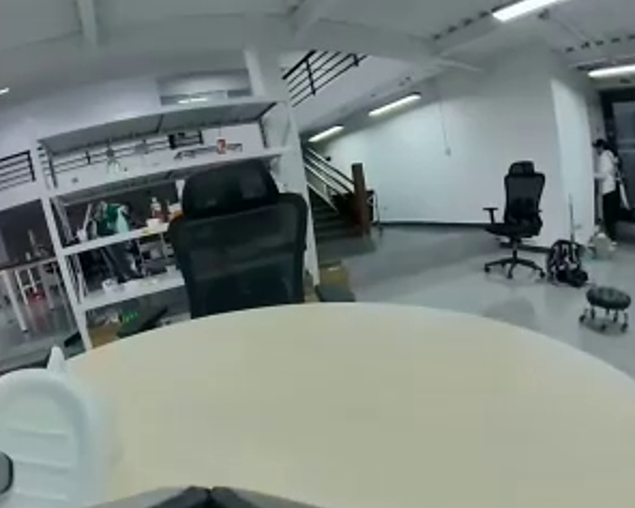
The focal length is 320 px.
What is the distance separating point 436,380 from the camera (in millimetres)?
397

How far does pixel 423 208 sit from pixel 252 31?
3940 millimetres

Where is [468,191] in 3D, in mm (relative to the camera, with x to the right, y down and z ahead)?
(2368, -1005, 5236)

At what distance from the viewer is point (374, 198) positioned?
20.683ft

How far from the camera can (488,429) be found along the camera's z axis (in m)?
0.298

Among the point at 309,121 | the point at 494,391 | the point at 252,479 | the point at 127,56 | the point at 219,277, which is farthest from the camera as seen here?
the point at 309,121

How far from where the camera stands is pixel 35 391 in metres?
0.125

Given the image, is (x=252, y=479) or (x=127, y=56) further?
(x=127, y=56)

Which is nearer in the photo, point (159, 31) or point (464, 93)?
point (159, 31)

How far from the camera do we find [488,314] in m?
2.699

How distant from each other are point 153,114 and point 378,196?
471.6 cm

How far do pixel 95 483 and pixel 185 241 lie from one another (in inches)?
41.67

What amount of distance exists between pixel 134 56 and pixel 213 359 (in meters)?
3.097

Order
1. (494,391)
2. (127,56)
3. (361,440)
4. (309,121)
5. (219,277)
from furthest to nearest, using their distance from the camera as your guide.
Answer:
(309,121), (127,56), (219,277), (494,391), (361,440)

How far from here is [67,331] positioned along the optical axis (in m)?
2.342

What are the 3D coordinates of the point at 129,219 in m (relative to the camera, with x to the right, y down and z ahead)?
(-1.306, -0.298, 2.066)

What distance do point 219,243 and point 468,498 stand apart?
1.031 m

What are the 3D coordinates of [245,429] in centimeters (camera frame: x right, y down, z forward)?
(-7.4, 20.1, 32.8)

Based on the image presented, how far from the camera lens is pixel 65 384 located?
0.436 feet

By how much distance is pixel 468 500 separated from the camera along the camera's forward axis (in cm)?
22.1

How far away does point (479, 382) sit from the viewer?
0.378 metres

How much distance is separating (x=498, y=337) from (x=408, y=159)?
18.671 feet

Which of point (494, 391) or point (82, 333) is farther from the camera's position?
point (82, 333)
